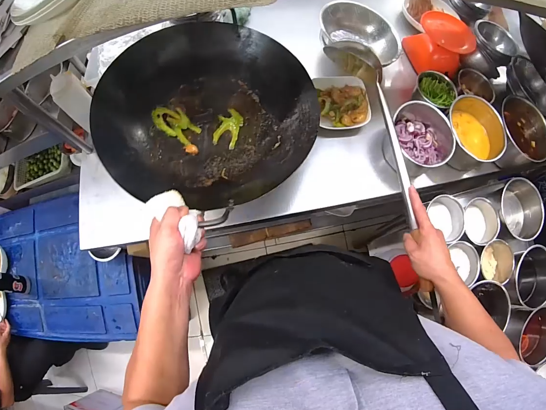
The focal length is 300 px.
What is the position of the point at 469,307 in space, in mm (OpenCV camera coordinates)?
(304, 167, 376)

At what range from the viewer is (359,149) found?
73.4cm

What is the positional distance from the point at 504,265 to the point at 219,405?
880 millimetres

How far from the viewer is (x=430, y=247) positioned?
0.432 meters

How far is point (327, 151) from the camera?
739 millimetres

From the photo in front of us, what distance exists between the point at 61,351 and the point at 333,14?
185.6 centimetres

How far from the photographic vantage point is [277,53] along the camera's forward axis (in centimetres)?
59.6

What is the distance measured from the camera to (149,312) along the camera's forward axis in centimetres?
35.8

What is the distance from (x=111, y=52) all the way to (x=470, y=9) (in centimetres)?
125.2

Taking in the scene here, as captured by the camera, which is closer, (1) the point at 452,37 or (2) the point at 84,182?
(1) the point at 452,37

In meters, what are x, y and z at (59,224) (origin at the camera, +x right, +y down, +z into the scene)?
(-0.917, 0.095, 1.036)

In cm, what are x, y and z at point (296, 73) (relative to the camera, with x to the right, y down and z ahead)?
(4.7, -27.6, 58.5)

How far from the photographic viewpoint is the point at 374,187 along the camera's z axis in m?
0.757

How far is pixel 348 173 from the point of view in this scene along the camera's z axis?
0.751m

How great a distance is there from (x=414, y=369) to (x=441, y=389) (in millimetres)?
31

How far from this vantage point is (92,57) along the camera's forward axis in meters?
0.725

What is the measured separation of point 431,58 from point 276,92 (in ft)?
1.550

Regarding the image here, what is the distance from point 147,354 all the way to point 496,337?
505 millimetres

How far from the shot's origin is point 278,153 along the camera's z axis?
1.858 feet
